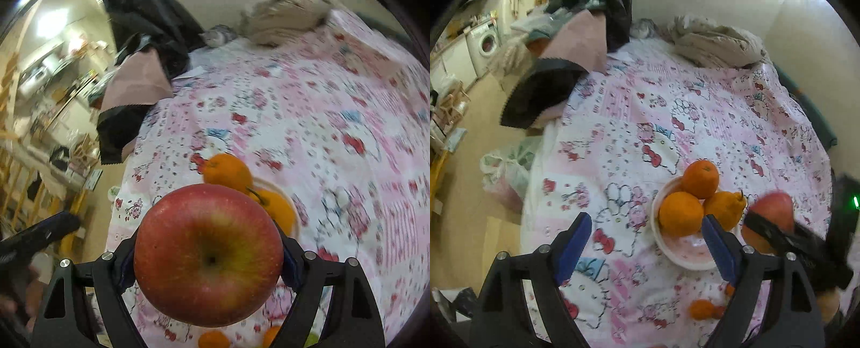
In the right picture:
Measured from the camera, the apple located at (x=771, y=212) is 5.4 inches away.
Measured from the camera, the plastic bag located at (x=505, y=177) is 19.1 inches away.
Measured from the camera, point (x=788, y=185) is 16.5 inches away.
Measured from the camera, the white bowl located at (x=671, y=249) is 10.7 inches away.
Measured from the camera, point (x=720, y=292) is 9.7 inches away.
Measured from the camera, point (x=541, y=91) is 11.7 inches away.
